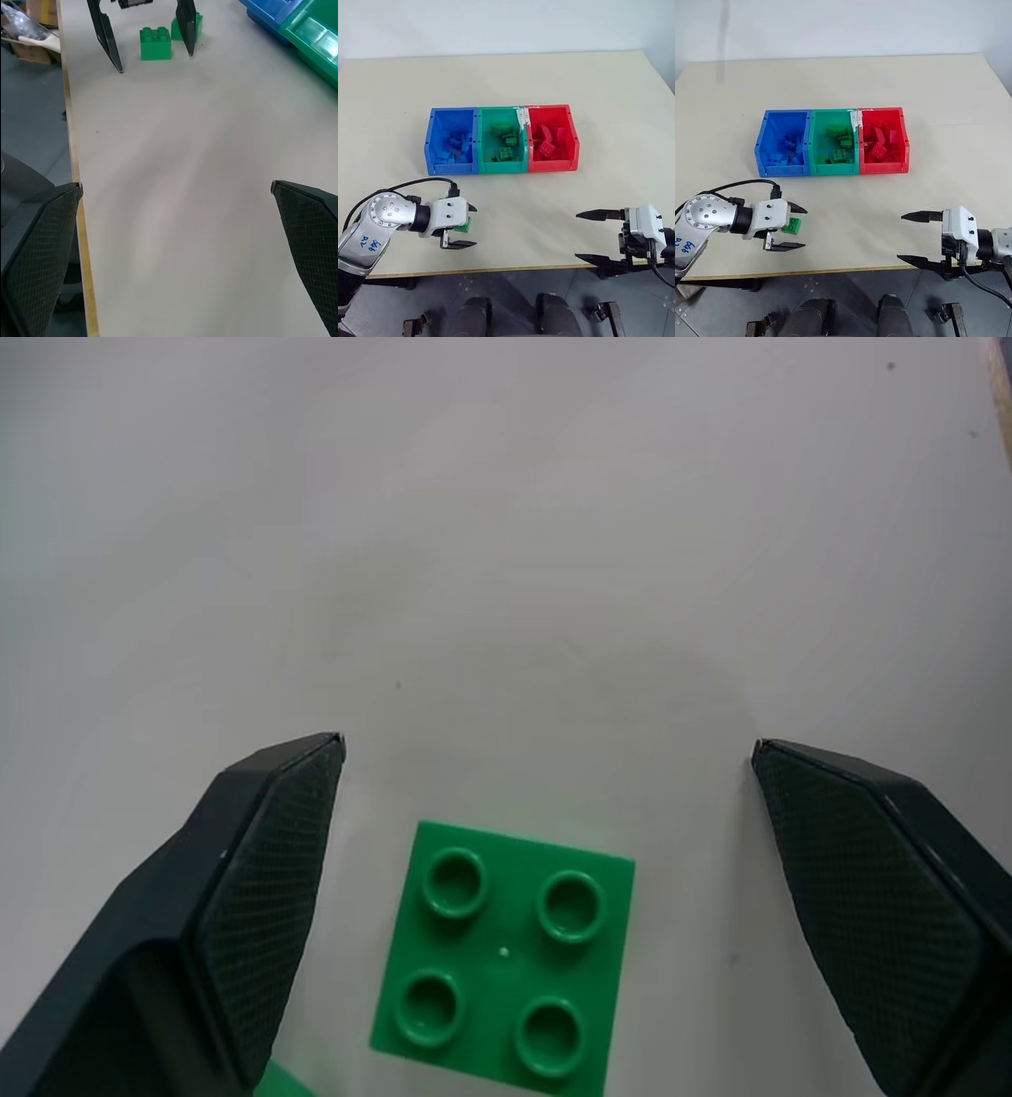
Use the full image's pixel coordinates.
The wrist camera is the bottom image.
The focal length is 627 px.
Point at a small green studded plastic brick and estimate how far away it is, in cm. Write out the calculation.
Position in the image: (503, 975)
Edge pixels: (393, 939), (618, 982)
Apparent size = sqrt((618 - 393)**2 + (982 - 939)**2) = 229 px
Physical size ~ 3.0 cm
Depth = focal length * physical size / apparent size = 627 * 3.0 / 229 = 8.2 cm
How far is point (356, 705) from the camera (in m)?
0.115
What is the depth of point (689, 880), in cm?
9.9
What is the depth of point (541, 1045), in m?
0.078
